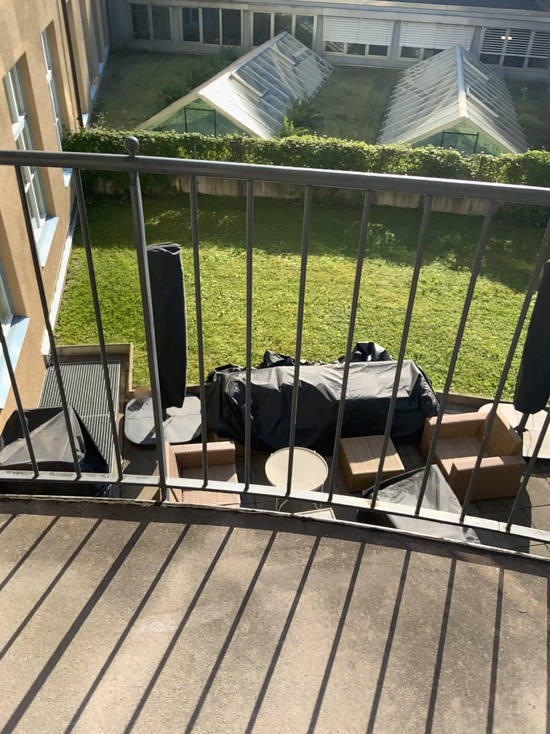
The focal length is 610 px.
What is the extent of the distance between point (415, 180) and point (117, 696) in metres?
1.31

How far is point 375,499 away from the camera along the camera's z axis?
1.85m

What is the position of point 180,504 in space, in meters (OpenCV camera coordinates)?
(-0.29, 0.42, 1.84)

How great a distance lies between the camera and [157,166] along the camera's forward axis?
1.35 m

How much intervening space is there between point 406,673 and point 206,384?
0.86 meters

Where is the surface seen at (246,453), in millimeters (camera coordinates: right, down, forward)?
(-88, 259, 1805)

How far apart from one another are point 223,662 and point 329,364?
31.1 inches

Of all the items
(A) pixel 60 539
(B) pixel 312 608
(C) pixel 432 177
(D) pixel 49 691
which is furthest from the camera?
(A) pixel 60 539

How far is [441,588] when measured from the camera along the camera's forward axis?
65.0 inches

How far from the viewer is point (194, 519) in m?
1.80

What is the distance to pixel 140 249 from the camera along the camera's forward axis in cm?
145

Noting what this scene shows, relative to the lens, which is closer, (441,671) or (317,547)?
(441,671)

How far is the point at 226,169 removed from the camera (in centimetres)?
132

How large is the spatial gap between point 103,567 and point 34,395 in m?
0.50

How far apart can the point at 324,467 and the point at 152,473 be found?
1.71 ft

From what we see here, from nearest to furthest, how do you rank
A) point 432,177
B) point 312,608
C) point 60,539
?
point 432,177 → point 312,608 → point 60,539

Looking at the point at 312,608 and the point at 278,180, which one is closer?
the point at 278,180

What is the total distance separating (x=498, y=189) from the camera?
1.25 metres

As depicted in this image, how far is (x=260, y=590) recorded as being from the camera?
5.33 ft

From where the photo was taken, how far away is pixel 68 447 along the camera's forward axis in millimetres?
1800

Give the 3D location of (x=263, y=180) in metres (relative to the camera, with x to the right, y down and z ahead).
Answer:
(-0.03, -0.40, 1.33)

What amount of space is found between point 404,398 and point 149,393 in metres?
0.68

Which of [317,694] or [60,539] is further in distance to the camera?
[60,539]
